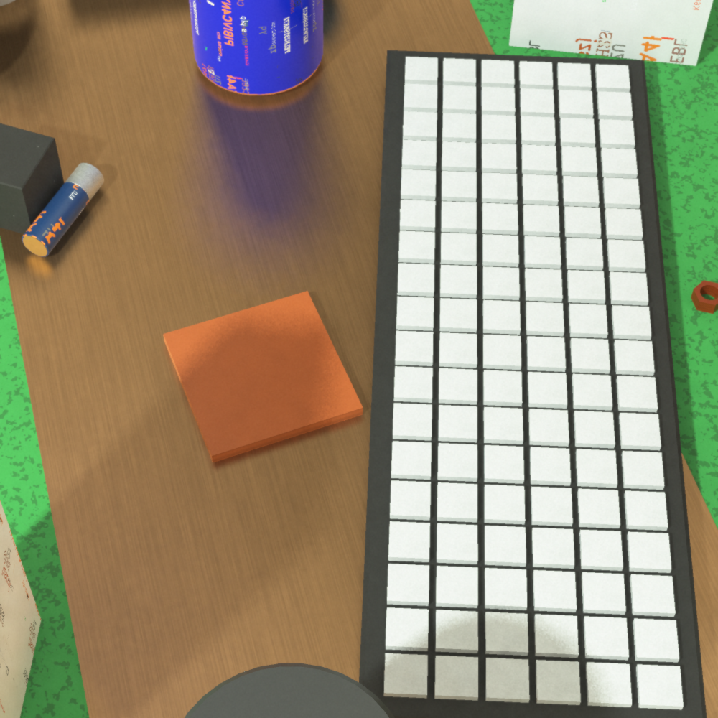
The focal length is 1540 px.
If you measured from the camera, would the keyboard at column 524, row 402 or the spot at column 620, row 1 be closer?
the keyboard at column 524, row 402
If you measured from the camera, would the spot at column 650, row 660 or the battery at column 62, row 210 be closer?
the spot at column 650, row 660
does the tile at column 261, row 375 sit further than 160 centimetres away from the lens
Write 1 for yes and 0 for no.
0
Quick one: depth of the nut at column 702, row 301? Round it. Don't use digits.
sixty-nine centimetres
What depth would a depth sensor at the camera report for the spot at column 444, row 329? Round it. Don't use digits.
sixty-seven centimetres
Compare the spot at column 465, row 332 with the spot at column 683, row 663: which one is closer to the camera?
the spot at column 683, row 663
